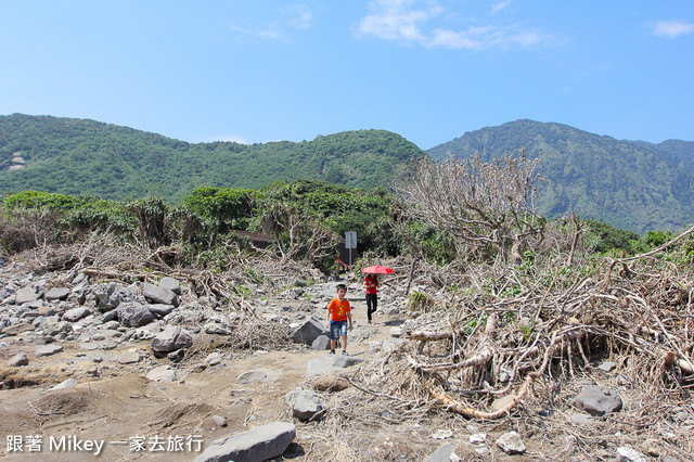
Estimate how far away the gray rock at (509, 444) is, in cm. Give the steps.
Endpoints: (495, 442), (523, 442)
Real size ≈ 21.8 cm
Size in pixels = 523 - 495 = 28 px
Focal length ≈ 440 px
Distance = focal length * real size / size in pixels = 440 * 21.8 / 28 = 342.6 cm
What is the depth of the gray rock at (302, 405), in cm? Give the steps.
Endpoints: (287, 404), (322, 404)
Real size ≈ 32.4 cm
Size in pixels = 322 - 287 = 35 px
Distance = focal length * real size / size in pixels = 440 * 32.4 / 35 = 407.3 cm
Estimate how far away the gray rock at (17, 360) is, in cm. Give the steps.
Endpoints: (6, 364), (28, 360)
Real size ≈ 29.9 cm
Size in pixels = sqrt((28 - 6)^2 + (364 - 360)^2) = 22 px
Distance = focal length * real size / size in pixels = 440 * 29.9 / 22 = 598.0 cm
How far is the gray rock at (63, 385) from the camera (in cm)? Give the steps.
Endpoints: (49, 389), (77, 382)
Real size ≈ 33.5 cm
Size in pixels = sqrt((77 - 49)^2 + (389 - 382)^2) = 29 px
Distance = focal length * real size / size in pixels = 440 * 33.5 / 29 = 508.3 cm
